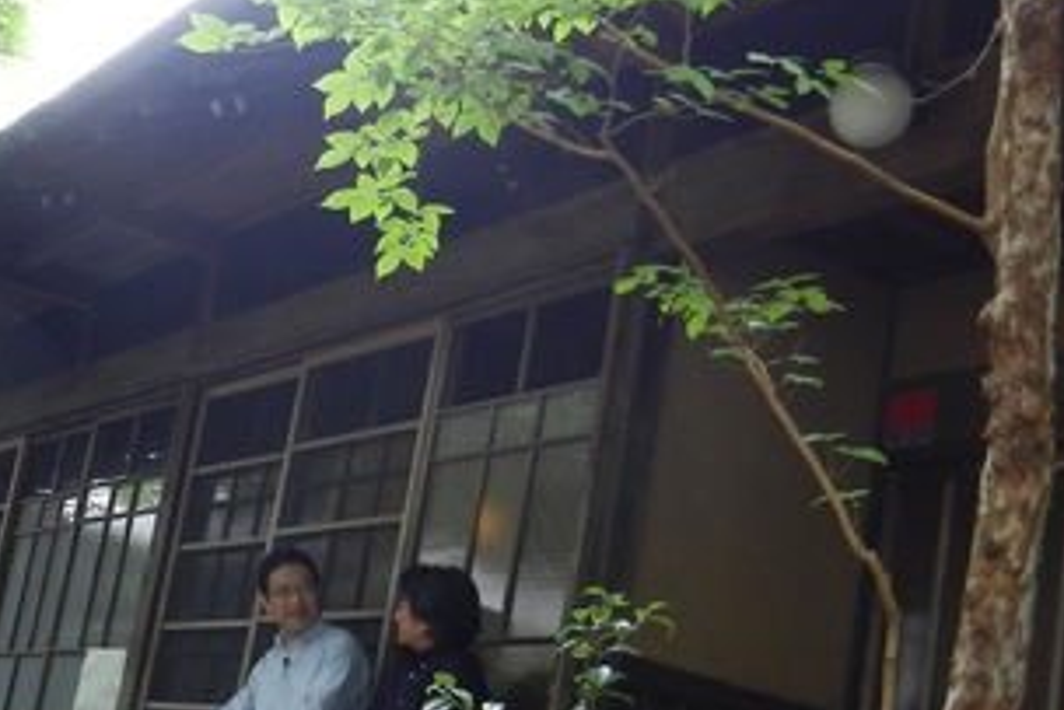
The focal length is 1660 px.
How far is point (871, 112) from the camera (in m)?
4.582
